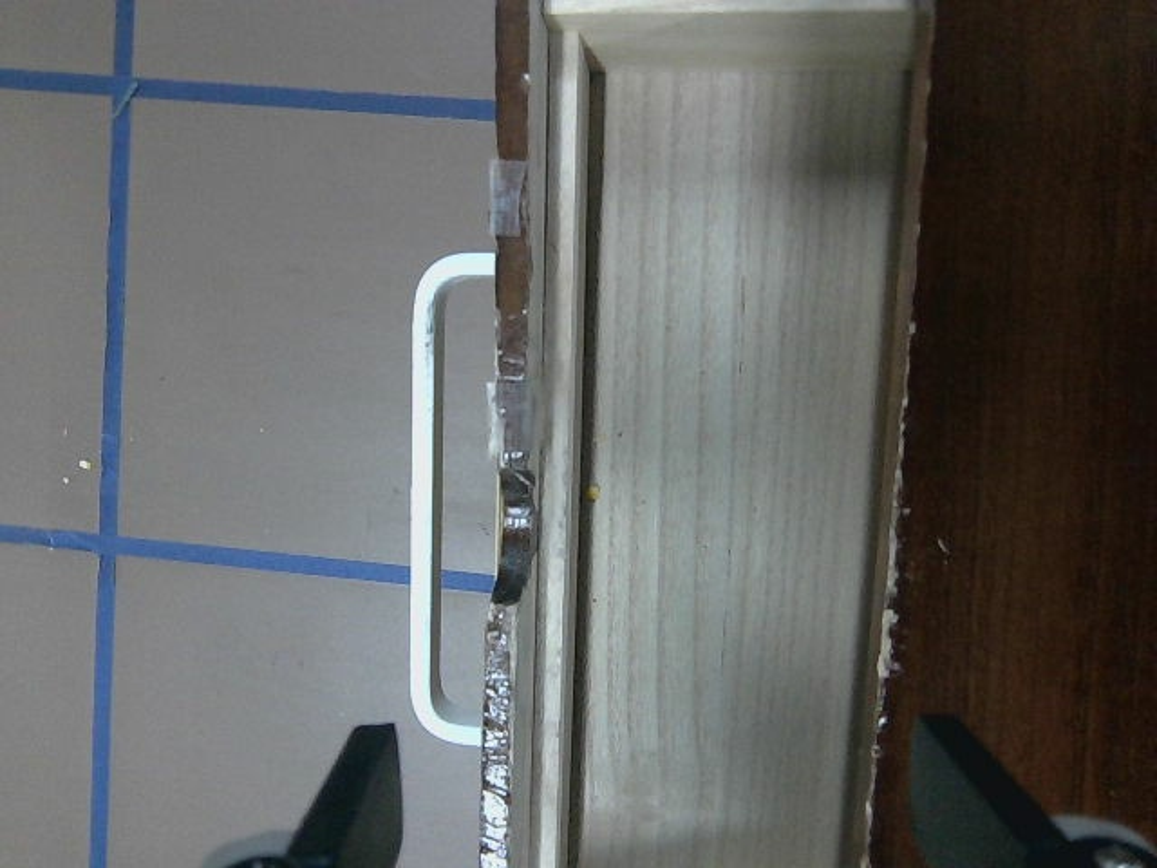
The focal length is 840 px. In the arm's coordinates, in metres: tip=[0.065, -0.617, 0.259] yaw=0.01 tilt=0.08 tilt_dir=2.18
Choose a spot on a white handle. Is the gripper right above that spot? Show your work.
White handle: at (452, 722)
Where the gripper would land: (638, 573)
Error right in the image ~ -0.064 m
Error up in the image ~ -0.046 m
Image right, in the arm's axes = (cos(yaw), sin(yaw)) = (cos(0.01), sin(0.01)) = (1.000, 0.010)
Image up, in the arm's axes = (-sin(yaw), cos(yaw)) = (-0.010, 1.000)
Move = error right * image right + error up * image up = -0.064 * (1.000, 0.010) + (-0.046) * (-0.010, 1.000) = (-0.064, -0.047) m
Target = tip + move = (0.065, -0.617) + (-0.064, -0.047) = (0.001, -0.664) m
Length of the move = sqrt((-0.064)**2 + (-0.047)**2) = 0.079 m
Lined up (within 0.02 m)? 0.079 >= 0.02, so no
